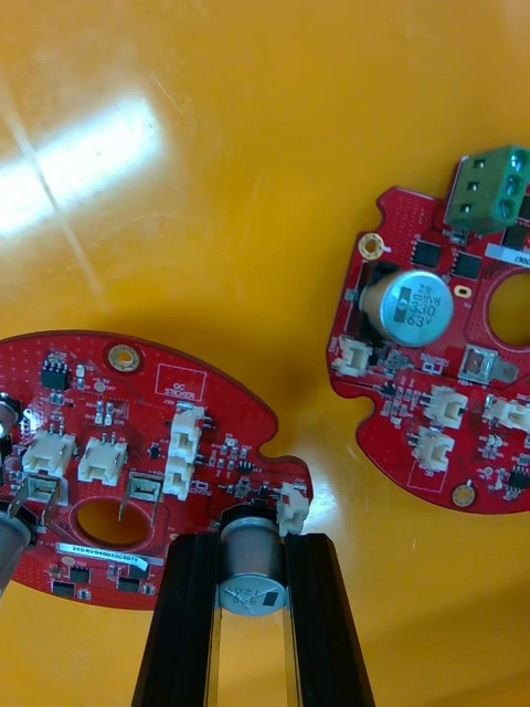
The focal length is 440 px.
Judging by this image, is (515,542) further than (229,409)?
Yes

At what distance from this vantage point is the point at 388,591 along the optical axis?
141mm

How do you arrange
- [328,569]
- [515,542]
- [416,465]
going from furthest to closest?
1. [515,542]
2. [416,465]
3. [328,569]

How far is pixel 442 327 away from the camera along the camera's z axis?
0.089 meters

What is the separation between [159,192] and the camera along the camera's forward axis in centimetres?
10.4

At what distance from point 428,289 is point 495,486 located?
0.199ft

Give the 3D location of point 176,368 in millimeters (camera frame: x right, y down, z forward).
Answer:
(-17, 5, 92)

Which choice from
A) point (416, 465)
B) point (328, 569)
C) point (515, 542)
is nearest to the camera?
point (328, 569)

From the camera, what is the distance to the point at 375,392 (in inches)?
4.21

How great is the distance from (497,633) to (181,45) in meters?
0.200

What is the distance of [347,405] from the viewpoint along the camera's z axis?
4.76 inches

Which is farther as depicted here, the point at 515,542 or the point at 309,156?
the point at 515,542

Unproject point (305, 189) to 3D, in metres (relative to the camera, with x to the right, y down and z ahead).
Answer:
(0.012, -0.037, 0.104)

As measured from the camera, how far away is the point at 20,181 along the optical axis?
10.2 cm

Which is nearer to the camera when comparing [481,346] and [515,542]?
[481,346]

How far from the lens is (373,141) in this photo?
102 millimetres

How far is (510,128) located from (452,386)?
2.48 inches

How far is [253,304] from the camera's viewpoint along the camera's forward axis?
112 millimetres

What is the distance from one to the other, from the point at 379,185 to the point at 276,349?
0.158 ft

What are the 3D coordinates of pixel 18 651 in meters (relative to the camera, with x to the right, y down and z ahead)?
(-0.080, 0.104, 0.144)

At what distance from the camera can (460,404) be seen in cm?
10.2

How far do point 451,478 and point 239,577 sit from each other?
6.0cm

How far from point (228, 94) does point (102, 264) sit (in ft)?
0.164
